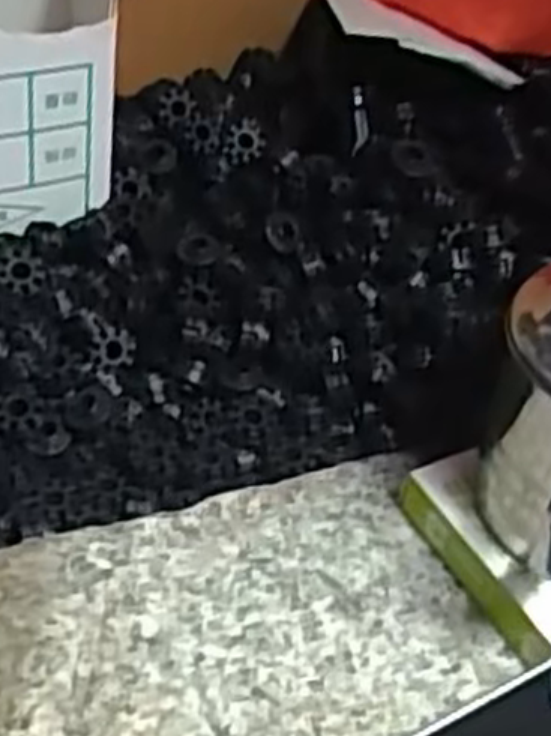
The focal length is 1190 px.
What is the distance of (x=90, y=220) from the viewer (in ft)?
1.611

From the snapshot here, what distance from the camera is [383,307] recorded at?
47.2 cm

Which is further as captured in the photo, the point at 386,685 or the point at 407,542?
the point at 407,542

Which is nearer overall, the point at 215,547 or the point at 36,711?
the point at 36,711

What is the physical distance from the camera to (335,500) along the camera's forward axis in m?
0.437

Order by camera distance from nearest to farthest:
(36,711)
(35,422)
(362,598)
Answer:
(36,711), (362,598), (35,422)

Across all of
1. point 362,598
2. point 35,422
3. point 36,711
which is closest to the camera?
point 36,711

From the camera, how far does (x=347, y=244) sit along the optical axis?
1.615 feet

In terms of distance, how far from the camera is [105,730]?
0.361 metres

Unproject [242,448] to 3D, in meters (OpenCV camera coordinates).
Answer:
(-0.012, 0.030, 0.457)

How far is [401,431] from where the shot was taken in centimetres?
45.6

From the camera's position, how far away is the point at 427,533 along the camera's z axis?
422 millimetres

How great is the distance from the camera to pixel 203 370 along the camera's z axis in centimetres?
47.3

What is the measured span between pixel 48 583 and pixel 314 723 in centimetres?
9.9

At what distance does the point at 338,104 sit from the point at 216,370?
0.139m

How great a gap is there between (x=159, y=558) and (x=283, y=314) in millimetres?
114

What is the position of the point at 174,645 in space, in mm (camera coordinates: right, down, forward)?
(-32, 88, 385)

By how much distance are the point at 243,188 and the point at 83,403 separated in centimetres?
13.1

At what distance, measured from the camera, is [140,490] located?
44.2cm

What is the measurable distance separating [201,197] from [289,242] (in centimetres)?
5.1

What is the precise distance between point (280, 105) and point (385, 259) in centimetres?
11.2

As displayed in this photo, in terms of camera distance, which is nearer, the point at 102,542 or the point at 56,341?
the point at 102,542

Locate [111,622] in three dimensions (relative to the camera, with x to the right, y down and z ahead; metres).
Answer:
(-0.052, 0.081, 0.390)
